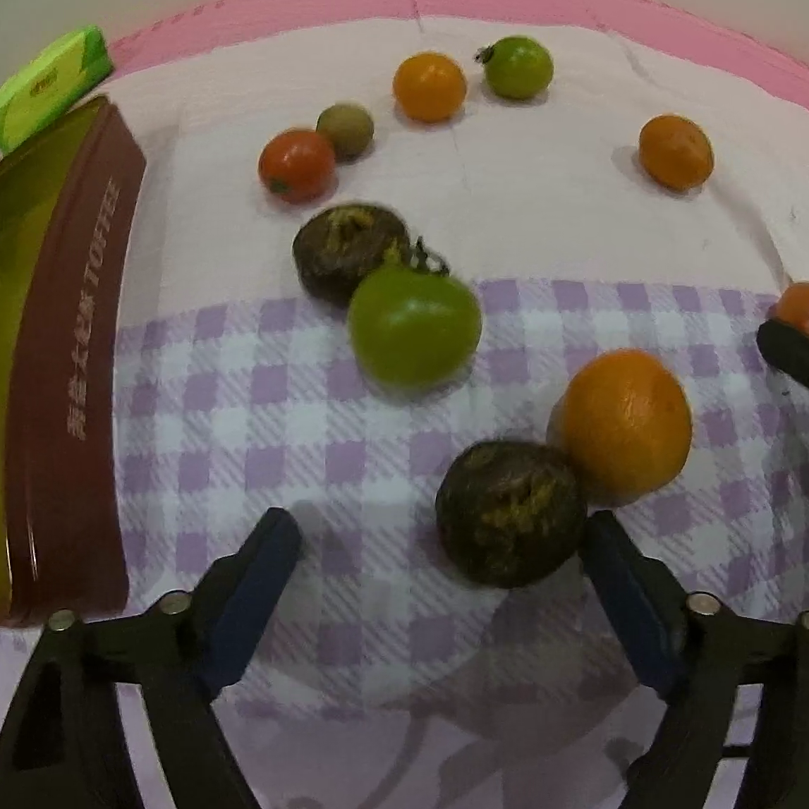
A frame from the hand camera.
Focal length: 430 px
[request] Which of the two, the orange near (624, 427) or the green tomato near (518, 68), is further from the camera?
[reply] The green tomato is deeper.
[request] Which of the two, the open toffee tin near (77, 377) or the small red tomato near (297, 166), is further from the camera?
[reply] The small red tomato is deeper.
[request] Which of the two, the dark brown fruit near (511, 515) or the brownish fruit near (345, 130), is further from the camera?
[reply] The brownish fruit is deeper.
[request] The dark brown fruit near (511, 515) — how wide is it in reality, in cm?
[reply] 4 centimeters, roughly.
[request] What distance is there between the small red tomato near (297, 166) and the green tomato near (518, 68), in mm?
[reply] About 118 millimeters, straight-line.
